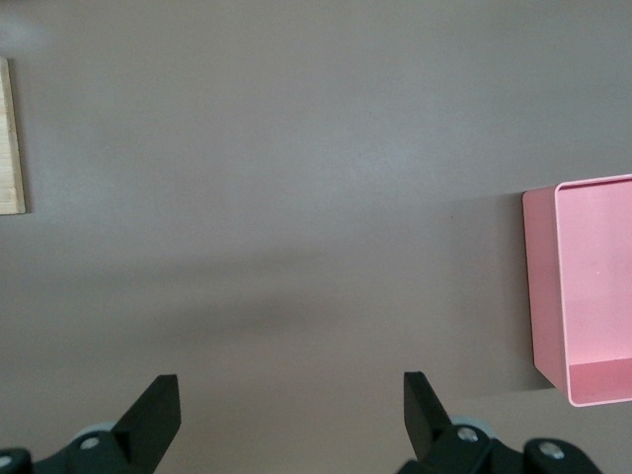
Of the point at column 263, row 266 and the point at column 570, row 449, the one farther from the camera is the point at column 263, row 266.
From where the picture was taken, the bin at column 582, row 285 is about 62 cm away.
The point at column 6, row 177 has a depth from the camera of 59 cm.
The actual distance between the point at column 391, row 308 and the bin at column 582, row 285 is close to 32 cm.
